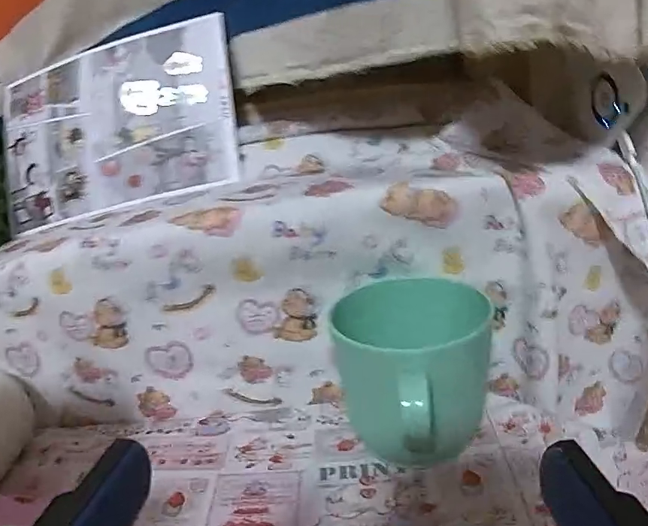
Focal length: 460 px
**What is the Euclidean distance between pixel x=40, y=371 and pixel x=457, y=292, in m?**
around 0.313 metres

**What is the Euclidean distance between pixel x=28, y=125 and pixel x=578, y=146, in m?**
around 0.472 metres

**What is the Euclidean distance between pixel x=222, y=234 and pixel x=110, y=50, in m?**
around 0.237 metres

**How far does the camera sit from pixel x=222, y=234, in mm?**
around 273 millimetres

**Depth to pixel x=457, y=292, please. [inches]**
around 10.7 inches

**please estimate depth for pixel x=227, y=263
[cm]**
around 28.0 centimetres

